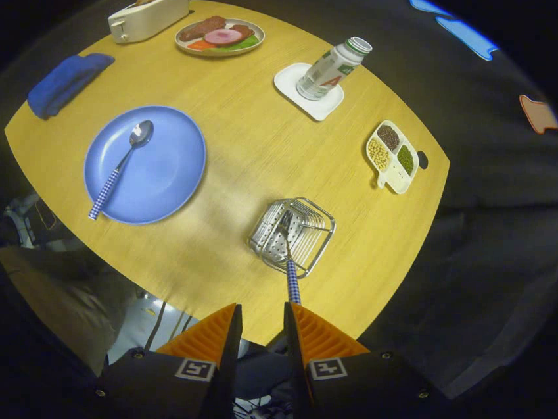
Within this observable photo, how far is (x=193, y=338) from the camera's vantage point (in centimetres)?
8.6

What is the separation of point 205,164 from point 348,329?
0.50m

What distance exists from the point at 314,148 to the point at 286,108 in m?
0.10

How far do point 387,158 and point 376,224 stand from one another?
166 mm

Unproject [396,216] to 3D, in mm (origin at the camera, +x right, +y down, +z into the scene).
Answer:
(275, 15, 451)

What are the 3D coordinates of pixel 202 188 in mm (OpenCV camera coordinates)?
(-118, -39, 319)

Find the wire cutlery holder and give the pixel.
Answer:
(308, 239)

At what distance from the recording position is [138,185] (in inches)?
11.11

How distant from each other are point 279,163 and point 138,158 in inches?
9.26

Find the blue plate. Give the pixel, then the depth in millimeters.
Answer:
[169,174], 297 millimeters

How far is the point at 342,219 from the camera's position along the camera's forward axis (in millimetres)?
399

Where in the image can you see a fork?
(290, 264)

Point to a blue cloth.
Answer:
(64, 83)

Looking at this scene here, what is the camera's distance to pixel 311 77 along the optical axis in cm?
30.5

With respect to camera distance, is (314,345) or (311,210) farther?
(311,210)

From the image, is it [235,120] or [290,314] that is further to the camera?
[235,120]

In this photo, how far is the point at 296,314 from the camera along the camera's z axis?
12.1 cm

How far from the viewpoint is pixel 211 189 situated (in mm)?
324

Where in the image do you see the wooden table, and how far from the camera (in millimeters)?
(249,148), 342 millimeters

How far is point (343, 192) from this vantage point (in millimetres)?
400

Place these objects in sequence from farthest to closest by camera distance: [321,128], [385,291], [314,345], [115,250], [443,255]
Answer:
1. [443,255]
2. [385,291]
3. [321,128]
4. [115,250]
5. [314,345]

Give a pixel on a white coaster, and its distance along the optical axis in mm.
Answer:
(319, 110), 376 mm

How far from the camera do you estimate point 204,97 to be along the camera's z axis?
31.7cm
